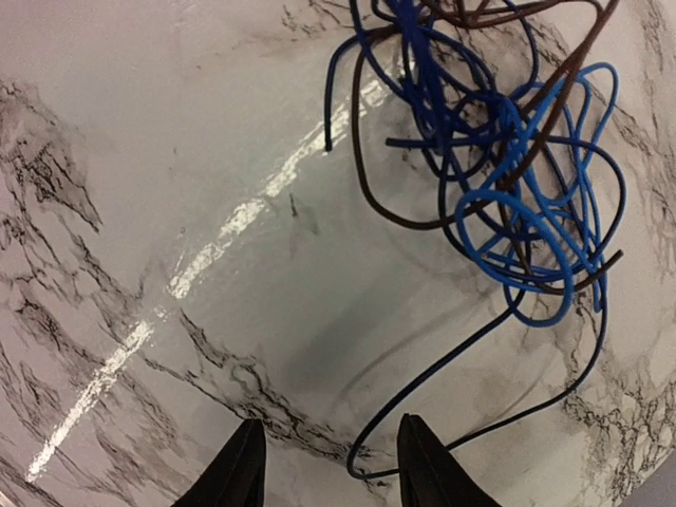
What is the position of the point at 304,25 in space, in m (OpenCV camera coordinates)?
(-0.007, -0.066, 0.093)

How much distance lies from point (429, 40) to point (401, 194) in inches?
1.91

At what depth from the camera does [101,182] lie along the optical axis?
10.0 cm

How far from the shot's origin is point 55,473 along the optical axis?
12.4 centimetres

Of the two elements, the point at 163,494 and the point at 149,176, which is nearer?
the point at 149,176

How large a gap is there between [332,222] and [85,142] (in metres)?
0.09

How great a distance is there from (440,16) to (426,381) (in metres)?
0.12

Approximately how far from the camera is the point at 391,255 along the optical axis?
105mm

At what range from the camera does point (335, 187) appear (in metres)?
0.10

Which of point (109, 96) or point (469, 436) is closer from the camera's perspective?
point (109, 96)

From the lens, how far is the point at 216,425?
0.380 ft

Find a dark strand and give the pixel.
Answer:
[418, 380]

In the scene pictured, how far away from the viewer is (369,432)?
117 mm

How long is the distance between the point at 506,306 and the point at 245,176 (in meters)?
0.09

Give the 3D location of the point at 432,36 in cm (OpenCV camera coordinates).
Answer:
(3.1, -6.4, 9.4)

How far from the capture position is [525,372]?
114 mm

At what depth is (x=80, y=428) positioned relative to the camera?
0.12m
